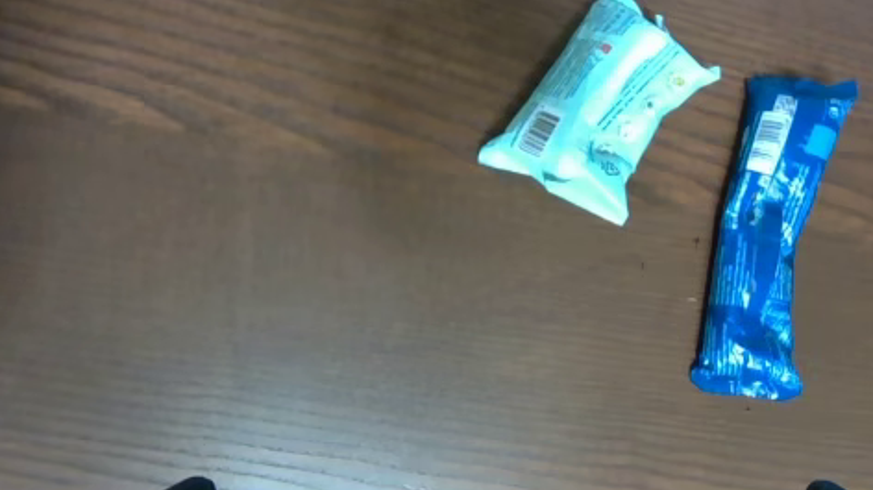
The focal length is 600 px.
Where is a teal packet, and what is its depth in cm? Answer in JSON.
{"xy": [624, 74], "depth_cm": 31.6}
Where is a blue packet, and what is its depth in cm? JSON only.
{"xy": [798, 108], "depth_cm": 34.2}
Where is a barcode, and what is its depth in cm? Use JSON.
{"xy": [539, 132], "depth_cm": 30.9}
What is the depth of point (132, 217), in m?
0.297
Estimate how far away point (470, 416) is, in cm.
33.2
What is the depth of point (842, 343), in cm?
38.3
